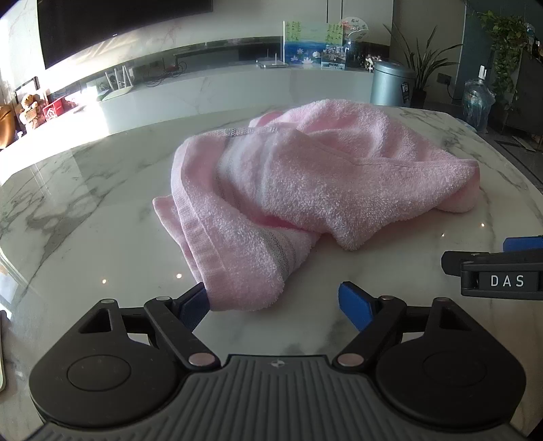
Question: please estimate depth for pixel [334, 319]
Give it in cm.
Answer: 16.0 centimeters from the camera.

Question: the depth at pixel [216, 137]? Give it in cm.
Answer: 20.4 centimeters from the camera.

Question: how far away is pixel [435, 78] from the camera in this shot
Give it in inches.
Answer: Roughly 61.3 inches from the viewpoint.

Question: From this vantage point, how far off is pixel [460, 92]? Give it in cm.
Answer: About 161.6 centimeters from the camera.

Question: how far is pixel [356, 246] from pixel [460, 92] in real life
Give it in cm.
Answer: Somewhere around 249.3 centimeters.

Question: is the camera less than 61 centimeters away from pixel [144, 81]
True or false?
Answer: false

